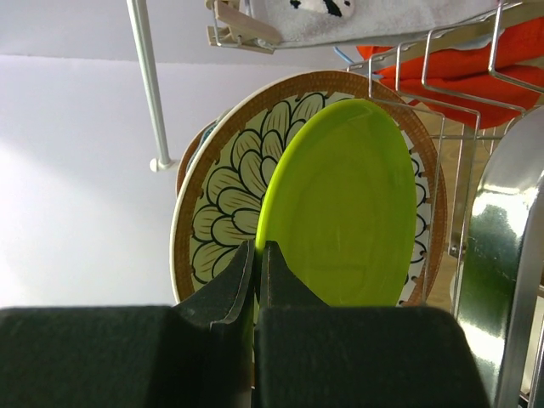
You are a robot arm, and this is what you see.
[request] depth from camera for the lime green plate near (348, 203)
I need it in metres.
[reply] 0.197
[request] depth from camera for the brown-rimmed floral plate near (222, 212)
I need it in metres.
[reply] 0.199
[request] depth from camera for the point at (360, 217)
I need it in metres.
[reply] 0.206
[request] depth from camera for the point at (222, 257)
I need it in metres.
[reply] 0.203
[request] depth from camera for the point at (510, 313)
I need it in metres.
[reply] 0.097
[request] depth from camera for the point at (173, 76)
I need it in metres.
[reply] 0.860
